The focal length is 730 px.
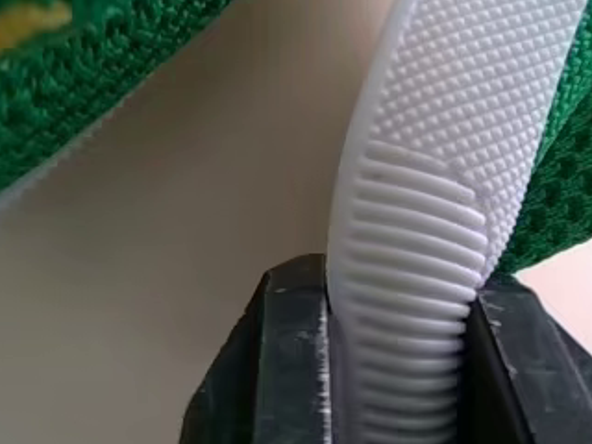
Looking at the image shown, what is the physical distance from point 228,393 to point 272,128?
51mm

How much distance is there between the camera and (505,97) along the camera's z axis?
81mm

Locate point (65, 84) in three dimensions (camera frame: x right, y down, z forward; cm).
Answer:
(-2.9, -1.7, 9.3)

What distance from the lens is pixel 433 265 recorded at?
0.251 ft

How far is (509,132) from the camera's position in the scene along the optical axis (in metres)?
0.081

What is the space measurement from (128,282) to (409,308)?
44 mm

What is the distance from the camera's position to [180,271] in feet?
0.345

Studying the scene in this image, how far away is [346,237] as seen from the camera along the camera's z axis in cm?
7.6

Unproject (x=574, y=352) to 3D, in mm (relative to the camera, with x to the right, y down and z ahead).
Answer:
(28, 13, 71)

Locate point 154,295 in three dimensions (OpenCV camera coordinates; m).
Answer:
(-0.020, 0.011, 0.105)

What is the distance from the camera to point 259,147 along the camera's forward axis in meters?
0.109

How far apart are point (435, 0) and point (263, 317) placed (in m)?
0.040

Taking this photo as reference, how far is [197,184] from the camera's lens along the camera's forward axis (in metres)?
0.104

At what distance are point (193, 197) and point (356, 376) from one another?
4.0cm

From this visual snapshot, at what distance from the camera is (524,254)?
9.7 cm

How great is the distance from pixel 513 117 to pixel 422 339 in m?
0.027

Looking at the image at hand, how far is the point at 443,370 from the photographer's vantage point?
7.7 cm
